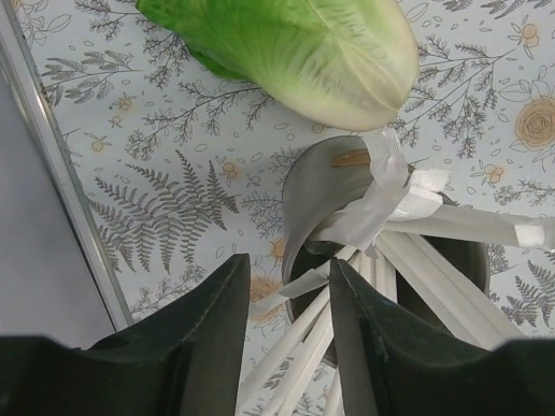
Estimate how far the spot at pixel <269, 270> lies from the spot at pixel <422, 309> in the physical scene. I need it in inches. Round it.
6 inches
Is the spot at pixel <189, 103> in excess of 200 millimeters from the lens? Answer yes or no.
yes
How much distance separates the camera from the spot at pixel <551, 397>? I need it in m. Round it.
0.03 meters
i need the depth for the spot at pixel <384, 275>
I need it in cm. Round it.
25 centimeters
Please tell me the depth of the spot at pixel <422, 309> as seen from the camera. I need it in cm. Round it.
24 centimeters
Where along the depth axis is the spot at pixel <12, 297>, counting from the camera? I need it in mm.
320 millimeters
